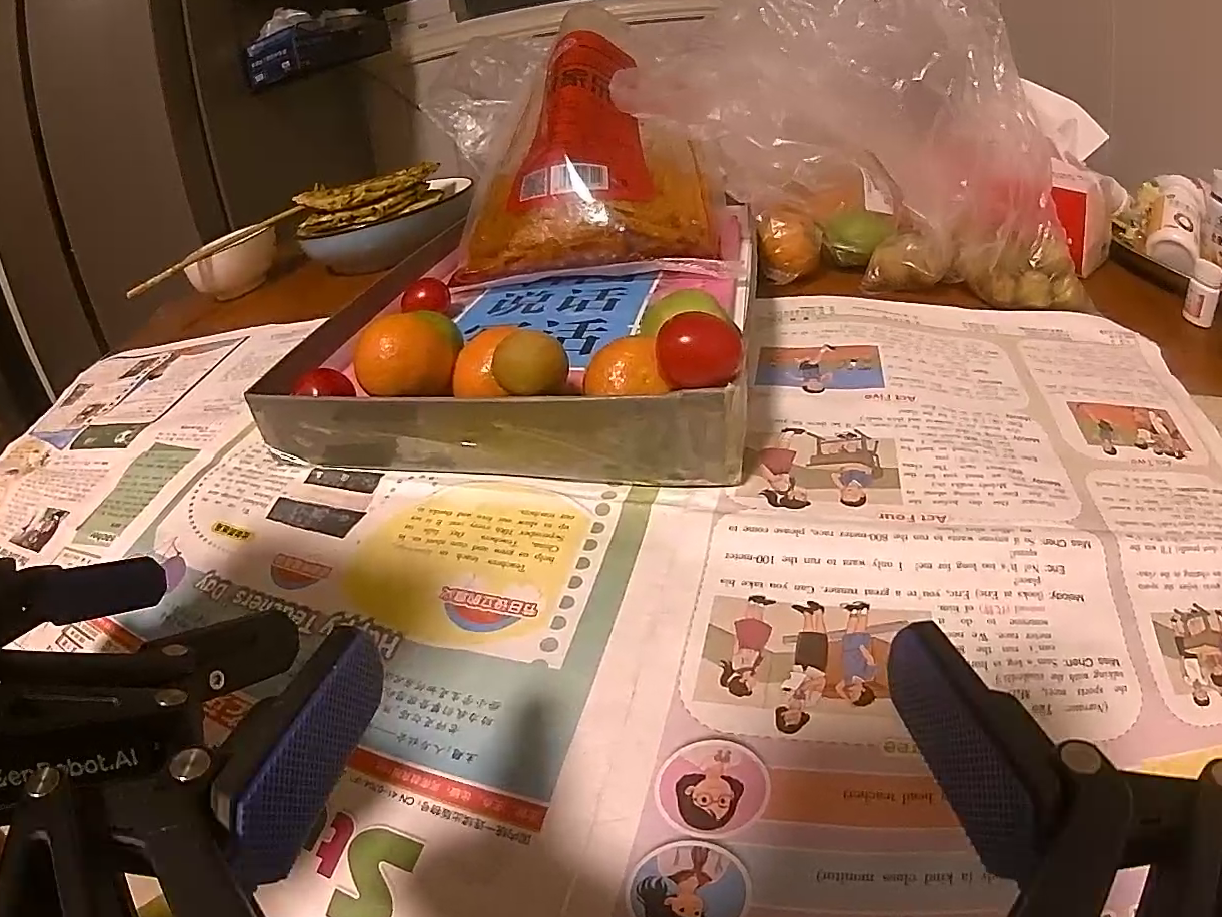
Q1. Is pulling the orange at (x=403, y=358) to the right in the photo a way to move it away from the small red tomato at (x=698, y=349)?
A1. No

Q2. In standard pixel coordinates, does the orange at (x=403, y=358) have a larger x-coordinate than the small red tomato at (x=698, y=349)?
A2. No

